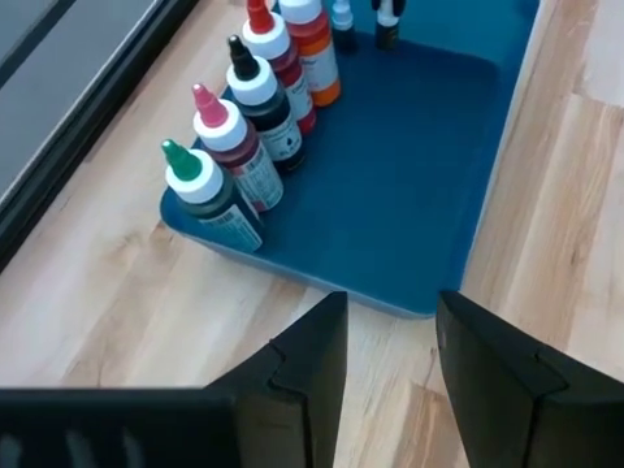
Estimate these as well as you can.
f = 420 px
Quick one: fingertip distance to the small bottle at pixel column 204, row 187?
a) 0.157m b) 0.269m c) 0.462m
a
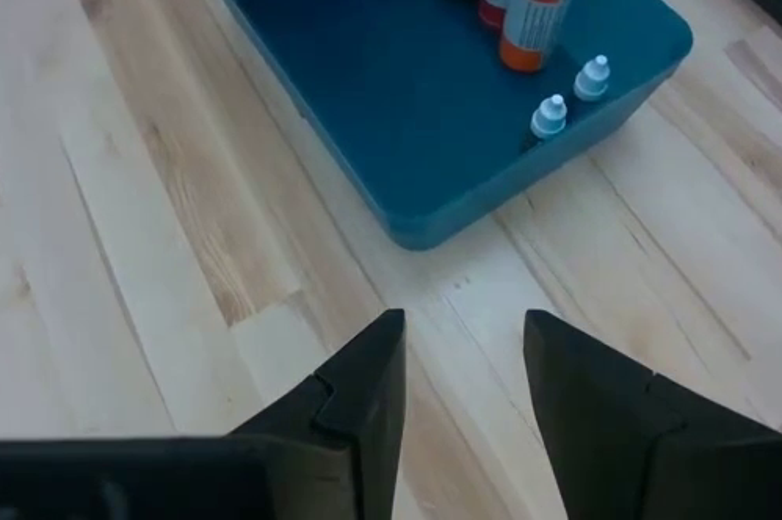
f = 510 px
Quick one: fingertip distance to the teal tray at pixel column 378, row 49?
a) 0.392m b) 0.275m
b
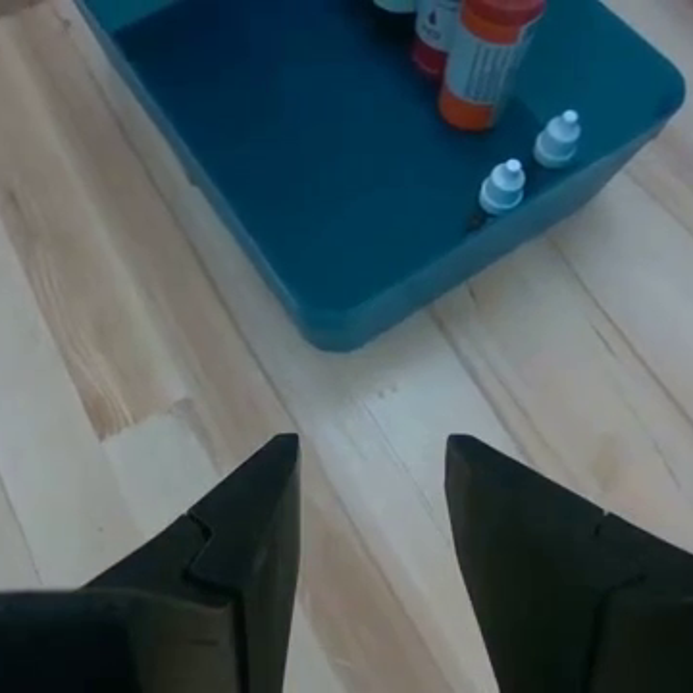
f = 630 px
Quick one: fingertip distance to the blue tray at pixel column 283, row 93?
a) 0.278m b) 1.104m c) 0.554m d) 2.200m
a
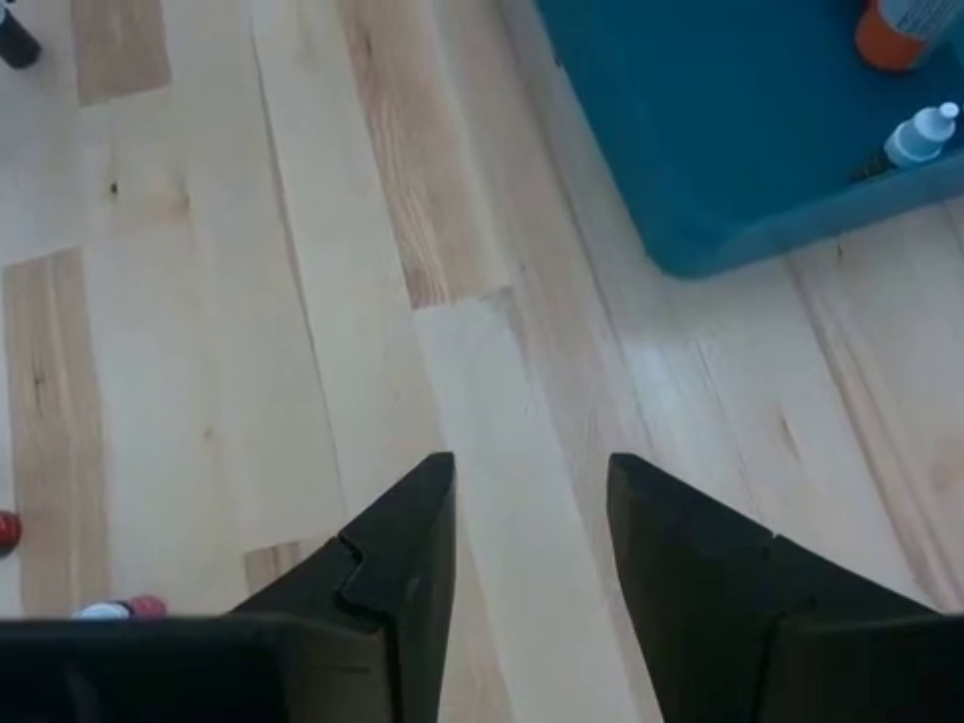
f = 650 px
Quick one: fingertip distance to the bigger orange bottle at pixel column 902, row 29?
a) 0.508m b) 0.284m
b
